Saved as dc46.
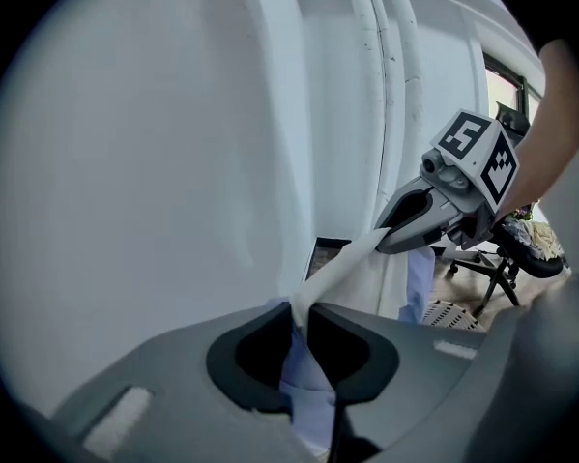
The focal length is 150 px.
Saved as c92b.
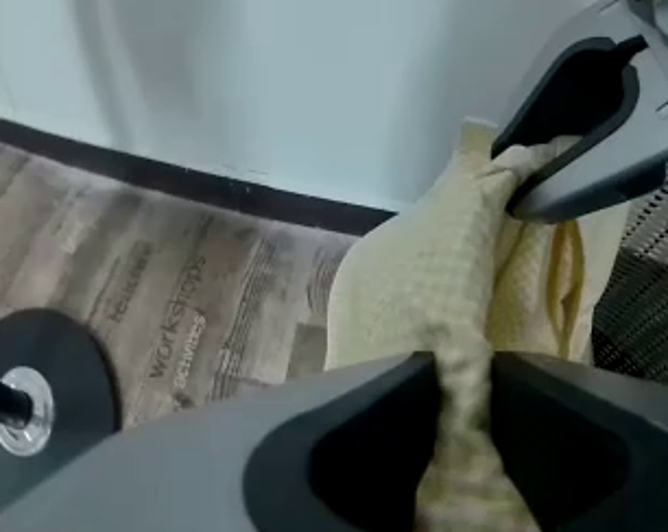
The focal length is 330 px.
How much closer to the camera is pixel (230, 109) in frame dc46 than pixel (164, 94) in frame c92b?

24.7 cm.

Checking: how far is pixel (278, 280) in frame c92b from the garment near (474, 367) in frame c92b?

About 45.5 cm.

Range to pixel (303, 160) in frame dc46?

About 58.6 cm.

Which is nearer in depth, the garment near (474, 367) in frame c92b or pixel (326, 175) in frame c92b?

The garment near (474, 367) in frame c92b.

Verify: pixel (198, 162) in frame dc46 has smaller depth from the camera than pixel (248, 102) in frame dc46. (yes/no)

Yes.

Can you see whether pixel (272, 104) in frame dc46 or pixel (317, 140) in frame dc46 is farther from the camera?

Pixel (317, 140) in frame dc46.

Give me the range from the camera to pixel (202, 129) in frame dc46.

About 13.7 cm.

